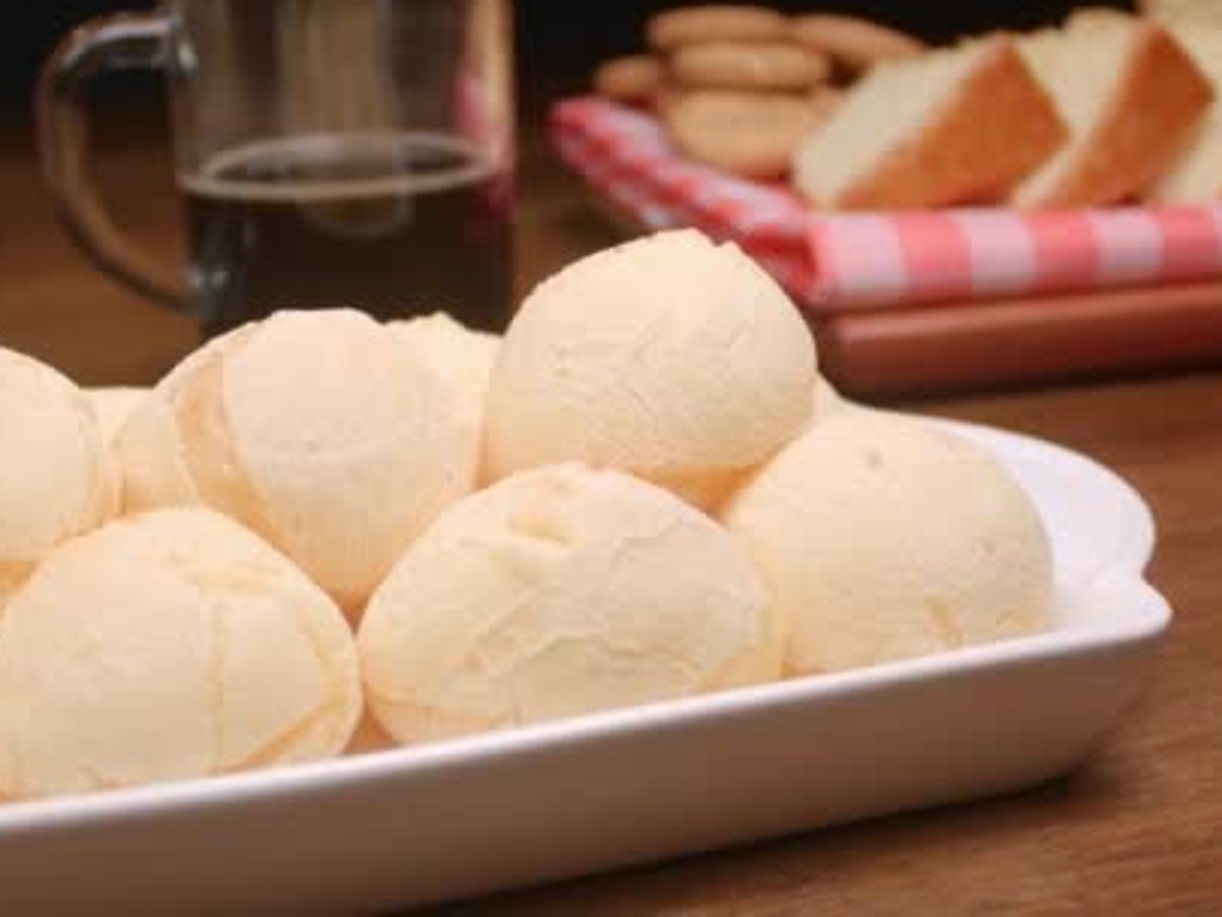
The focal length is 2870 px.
### The cheese bread ball at <562, 607> vs the glass mug at <315, 128>, which is nearer the lens? Format: JSON
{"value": "cheese bread ball"}

### camera to the sliced bread at <933, 131> distance pls
In m, please. No need to be exact. Format: JSON
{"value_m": 0.78}

### I'd like the distance from the camera to the stack of cookies at <746, 79>. In m, please. No need to be exact. Format: JSON
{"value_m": 0.85}

